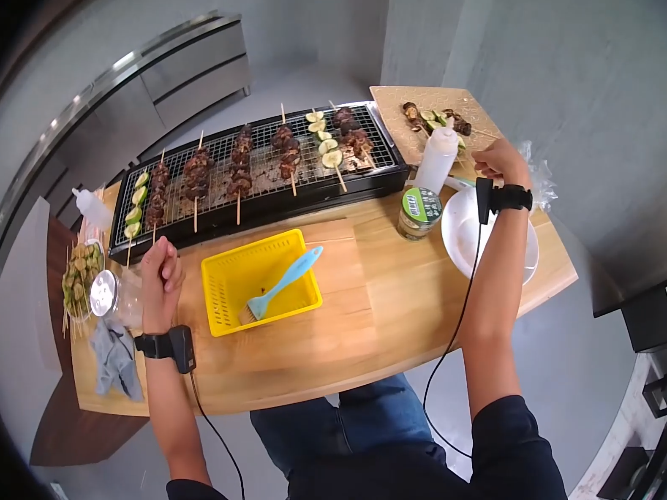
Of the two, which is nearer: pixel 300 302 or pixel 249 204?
pixel 300 302

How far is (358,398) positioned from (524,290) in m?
0.40

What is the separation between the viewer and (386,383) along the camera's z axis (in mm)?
494

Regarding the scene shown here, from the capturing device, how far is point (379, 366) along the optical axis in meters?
0.34

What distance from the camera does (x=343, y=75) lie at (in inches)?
75.21

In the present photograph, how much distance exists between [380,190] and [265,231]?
8.80 inches

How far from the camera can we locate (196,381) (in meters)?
0.34

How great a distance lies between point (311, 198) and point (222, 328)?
0.27 meters

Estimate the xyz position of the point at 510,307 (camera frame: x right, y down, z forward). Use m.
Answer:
(0.233, 0.078, 0.282)

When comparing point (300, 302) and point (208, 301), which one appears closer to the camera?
point (208, 301)

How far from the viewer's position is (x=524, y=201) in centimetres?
27.2

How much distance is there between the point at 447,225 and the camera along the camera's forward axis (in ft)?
1.32

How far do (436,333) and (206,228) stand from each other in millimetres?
441

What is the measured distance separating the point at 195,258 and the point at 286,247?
18.6 cm

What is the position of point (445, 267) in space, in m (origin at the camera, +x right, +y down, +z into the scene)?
(0.187, 0.030, 0.409)

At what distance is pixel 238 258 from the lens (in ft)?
1.21

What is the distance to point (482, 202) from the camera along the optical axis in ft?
1.10

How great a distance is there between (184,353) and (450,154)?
0.49m

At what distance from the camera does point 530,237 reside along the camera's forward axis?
0.38 meters

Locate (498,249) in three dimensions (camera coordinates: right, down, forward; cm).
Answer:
(22.3, 0.0, 30.3)
